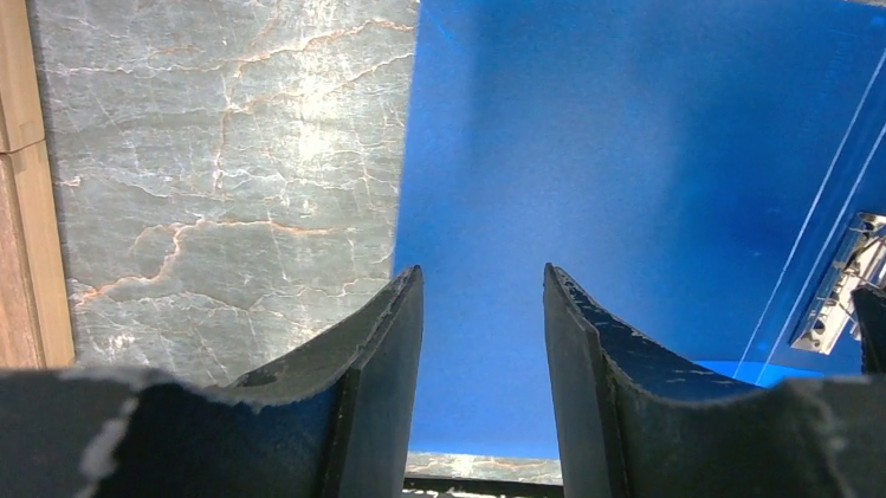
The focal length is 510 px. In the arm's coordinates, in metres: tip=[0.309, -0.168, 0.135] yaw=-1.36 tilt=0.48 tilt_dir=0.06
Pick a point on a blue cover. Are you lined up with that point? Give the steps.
Blue cover: pixel (667, 116)
Spot straight below the gripper: (466, 156)
Error right in the picture ≈ 0.105 m
Error up in the picture ≈ 0.019 m
Picture right, in the arm's axes = (cos(yaw), sin(yaw)) = (cos(-1.36), sin(-1.36)) = (0.209, -0.978)
Picture up, in the arm's axes = (-sin(yaw), cos(yaw)) = (0.978, 0.209)
Move = error right · picture right + error up · picture up = 0.105 · (0.209, -0.978) + 0.019 · (0.978, 0.209) = (0.041, -0.099) m
Target = tip + move = (0.309, -0.168) + (0.041, -0.099) = (0.350, -0.267) m
Distance to move = √(0.041² + (-0.099)²) = 0.107 m
Lined up (within 0.02 m)? 0.107 ≥ 0.02, so no
